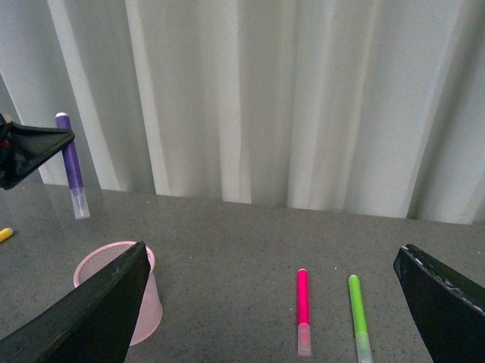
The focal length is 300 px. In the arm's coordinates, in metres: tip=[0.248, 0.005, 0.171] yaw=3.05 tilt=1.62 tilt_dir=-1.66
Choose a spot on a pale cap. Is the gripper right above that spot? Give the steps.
Pale cap: at (304, 341)
Where the gripper would land: below the image
Offset right in the image: about 0.059 m
Offset up in the image: about 0.161 m
Image right, in the arm's axes = (cos(yaw), sin(yaw)) = (cos(3.05), sin(3.05)) = (-0.996, 0.091)
Image up, in the arm's axes = (-sin(yaw), cos(yaw)) = (-0.091, -0.996)
Move = offset right * image right + offset up * image up = 0.059 * (-0.996, 0.091) + 0.161 * (-0.091, -0.996) = (-0.073, -0.155) m
New position = tip + move = (0.248, 0.005) + (-0.073, -0.155) = (0.175, -0.150) m
Length of the move = sqrt((-0.073)^2 + (-0.155)^2) = 0.171 m
Lined up (within 0.02 m)? 0.171 >= 0.02, so no
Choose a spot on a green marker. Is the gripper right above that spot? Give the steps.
Green marker: at (358, 314)
Where the gripper would land: below the image
Offset right in the image: about 0.136 m
Offset up in the image: about 0.195 m
Image right, in the arm's axes = (cos(yaw), sin(yaw)) = (cos(3.05), sin(3.05)) = (-0.996, 0.091)
Image up, in the arm's axes = (-sin(yaw), cos(yaw)) = (-0.091, -0.996)
Move = offset right * image right + offset up * image up = 0.136 * (-0.996, 0.091) + 0.195 * (-0.091, -0.996) = (-0.153, -0.182) m
New position = tip + move = (0.248, 0.005) + (-0.153, -0.182) = (0.095, -0.177) m
Length of the move = sqrt((-0.153)^2 + (-0.182)^2) = 0.238 m
Lined up (within 0.02 m)? 0.238 >= 0.02, so no
